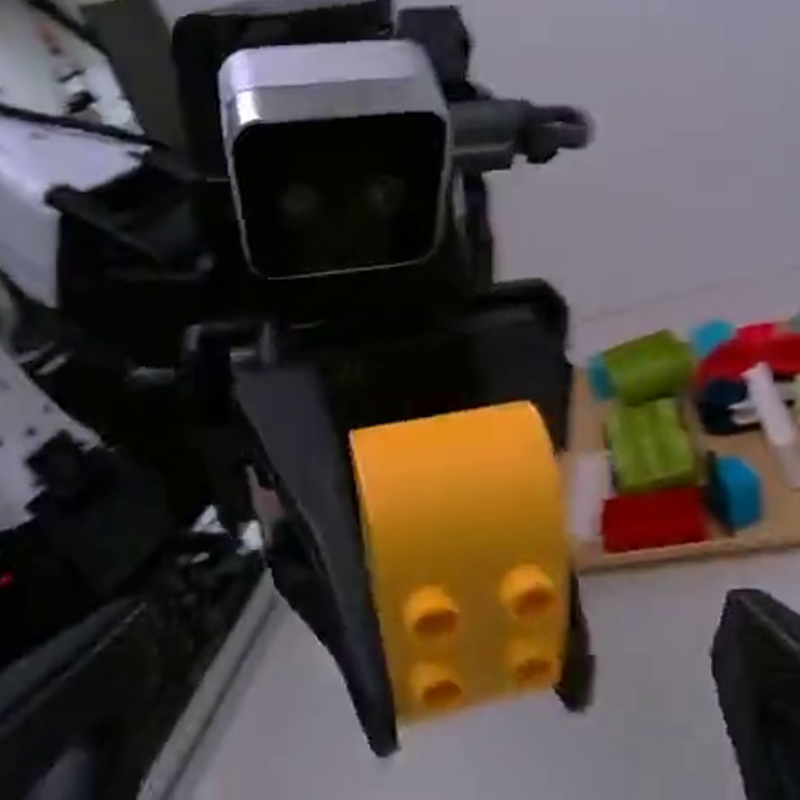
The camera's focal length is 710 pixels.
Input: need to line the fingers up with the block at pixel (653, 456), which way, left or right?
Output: The block at pixel (653, 456)? right.
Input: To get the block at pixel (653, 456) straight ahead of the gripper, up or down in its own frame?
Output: The gripper should go down.
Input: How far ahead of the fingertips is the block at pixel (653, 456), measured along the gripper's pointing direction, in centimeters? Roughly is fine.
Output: Estimated 36 centimeters.
